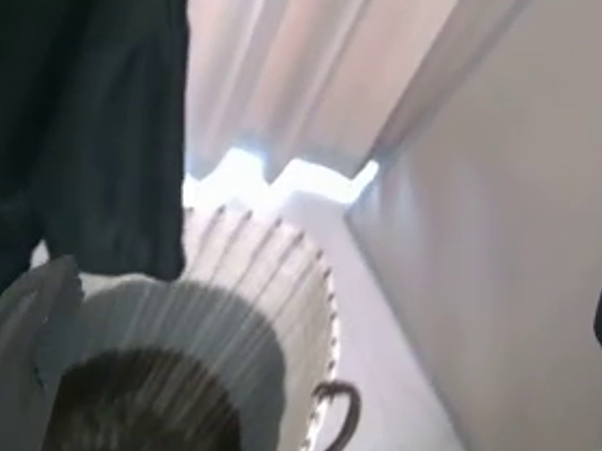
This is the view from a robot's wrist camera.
* **viewer distance to pixel (458, 132):** 150cm
* **pixel (283, 167) distance to camera:** 173cm
* **further back: pixel (378, 307) or pixel (175, 309):** Pixel (378, 307)
